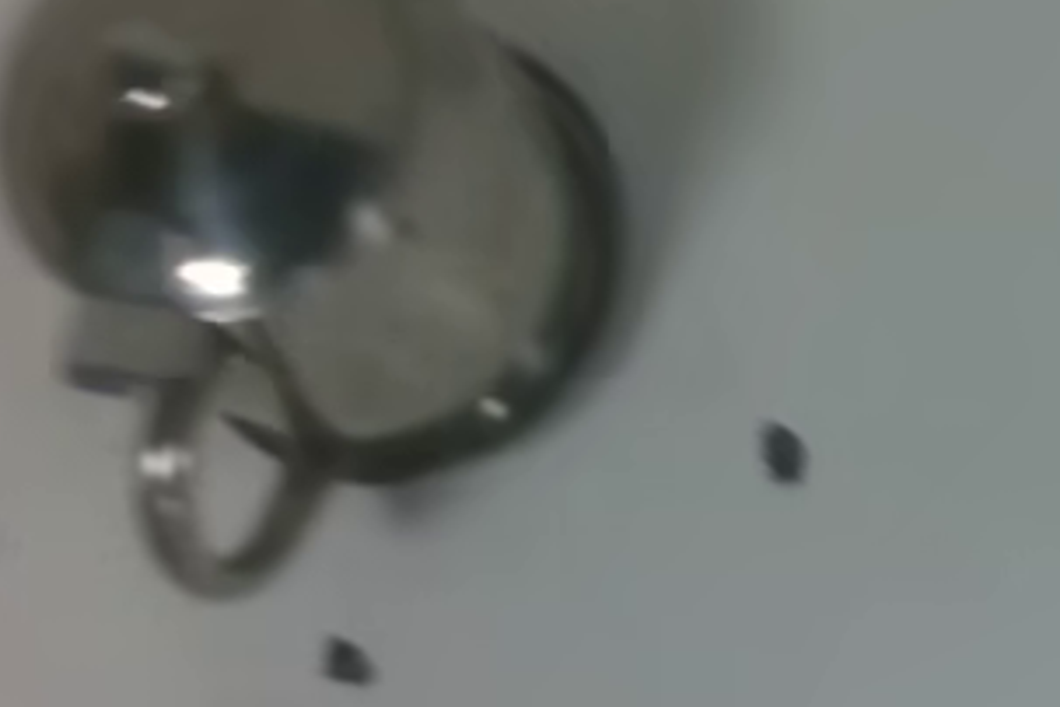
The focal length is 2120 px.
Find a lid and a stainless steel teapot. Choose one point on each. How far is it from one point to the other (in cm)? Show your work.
Lid: at (208, 92), depth ≈ 33.5 cm
Stainless steel teapot: at (323, 208), depth ≈ 33.8 cm
Offset in the image plane ≈ 2.5 cm
Depth offset = 33.8 − 33.5 = 0.3 cm
Distance = √(offset in the image plane² + depth offset²) = √(2.5² + 0.3²) = 2.5 cm
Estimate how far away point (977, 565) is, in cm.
39.5
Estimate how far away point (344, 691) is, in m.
0.41
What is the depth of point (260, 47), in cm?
33.6
